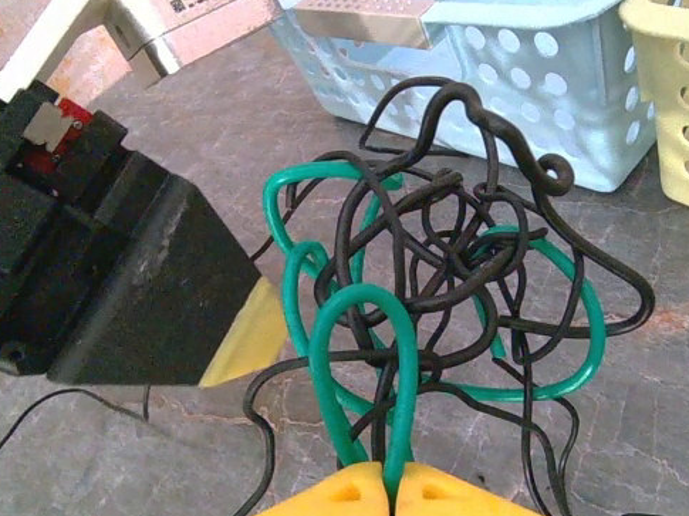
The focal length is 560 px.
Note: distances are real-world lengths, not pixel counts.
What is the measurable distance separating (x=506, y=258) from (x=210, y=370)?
0.318ft

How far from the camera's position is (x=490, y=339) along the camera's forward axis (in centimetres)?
11.8

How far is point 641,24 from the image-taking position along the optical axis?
0.466 feet

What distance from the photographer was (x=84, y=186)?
144 mm

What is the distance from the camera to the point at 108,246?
14.8cm

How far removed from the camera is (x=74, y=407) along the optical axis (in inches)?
10.92

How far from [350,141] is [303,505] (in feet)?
0.868

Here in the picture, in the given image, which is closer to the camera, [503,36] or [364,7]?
[503,36]

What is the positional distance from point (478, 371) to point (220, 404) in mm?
110

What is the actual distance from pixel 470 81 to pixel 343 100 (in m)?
0.108

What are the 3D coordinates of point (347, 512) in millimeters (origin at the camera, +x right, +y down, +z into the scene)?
(0, 34, 73)

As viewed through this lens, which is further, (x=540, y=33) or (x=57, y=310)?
(x=540, y=33)

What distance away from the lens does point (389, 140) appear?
0.993 ft

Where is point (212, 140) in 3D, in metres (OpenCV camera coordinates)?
(-0.090, -0.081, 0.396)

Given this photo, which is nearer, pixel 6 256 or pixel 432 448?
pixel 6 256

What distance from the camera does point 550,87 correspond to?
0.604 ft

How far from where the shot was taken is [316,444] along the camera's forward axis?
20.2 centimetres

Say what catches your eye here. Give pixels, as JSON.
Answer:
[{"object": "cables", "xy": [460, 287]}]
